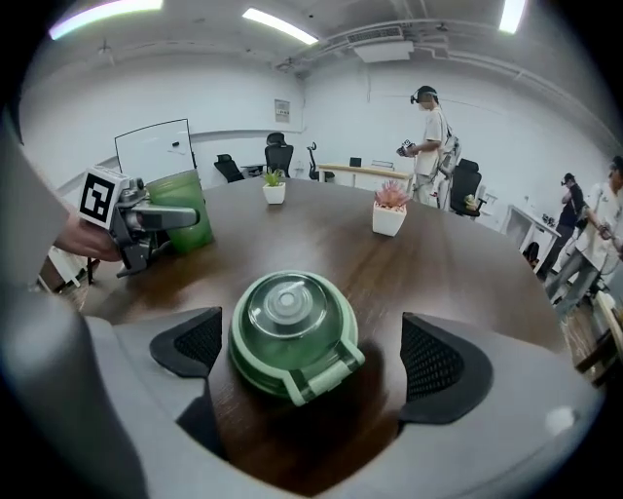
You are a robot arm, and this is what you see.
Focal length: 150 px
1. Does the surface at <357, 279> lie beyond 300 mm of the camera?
no
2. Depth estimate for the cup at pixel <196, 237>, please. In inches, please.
approximately 8 in
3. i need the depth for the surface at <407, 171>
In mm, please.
approximately 2413 mm
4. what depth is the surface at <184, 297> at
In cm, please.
approximately 13 cm
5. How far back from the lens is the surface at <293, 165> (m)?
approximately 3.80 m
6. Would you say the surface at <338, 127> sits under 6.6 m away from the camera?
yes
